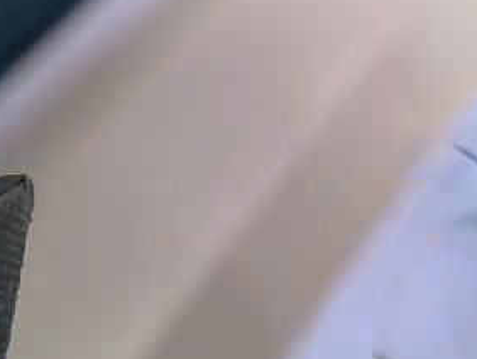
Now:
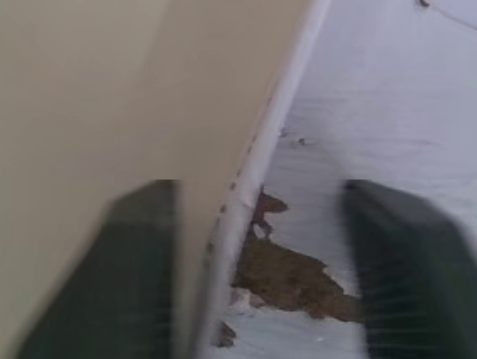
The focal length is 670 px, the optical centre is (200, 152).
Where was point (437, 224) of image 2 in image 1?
on the gripper
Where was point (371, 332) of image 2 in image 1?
on the gripper
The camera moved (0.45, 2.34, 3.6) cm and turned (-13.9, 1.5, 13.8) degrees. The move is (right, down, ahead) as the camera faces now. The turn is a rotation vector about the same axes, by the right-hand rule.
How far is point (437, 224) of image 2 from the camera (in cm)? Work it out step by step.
In image 1: it moves with the camera, so can't triangulate
Depth by eye ≈ 8.1 cm
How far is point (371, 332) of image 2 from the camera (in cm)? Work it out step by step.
In image 1: it moves with the camera, so can't triangulate
Depth by eye ≈ 8.7 cm
